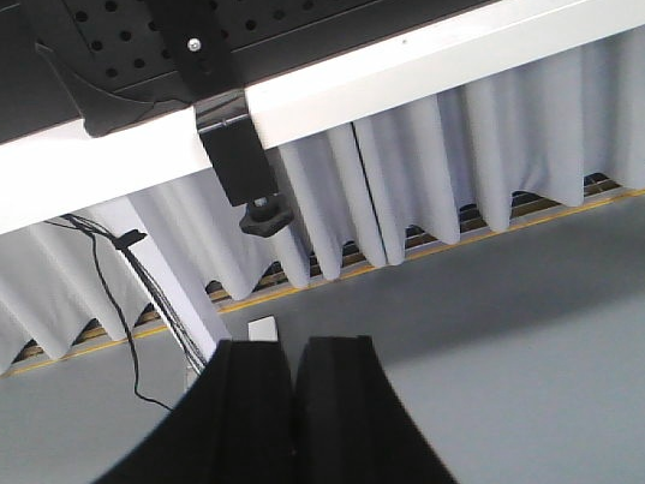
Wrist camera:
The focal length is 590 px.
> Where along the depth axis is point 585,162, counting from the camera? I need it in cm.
137.1 centimetres, roughly.
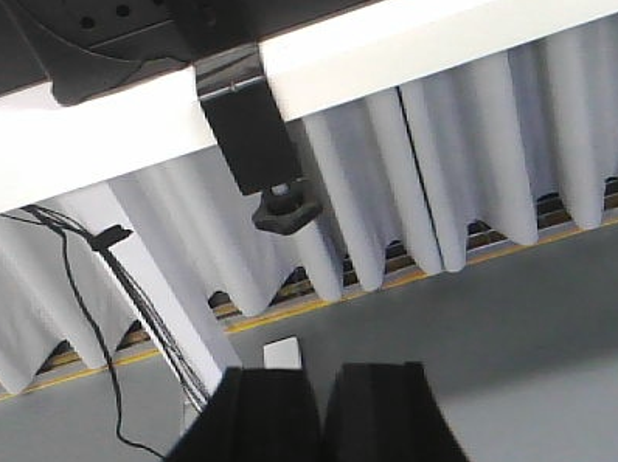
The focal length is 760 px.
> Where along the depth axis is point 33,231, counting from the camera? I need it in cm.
127.6 centimetres, roughly.
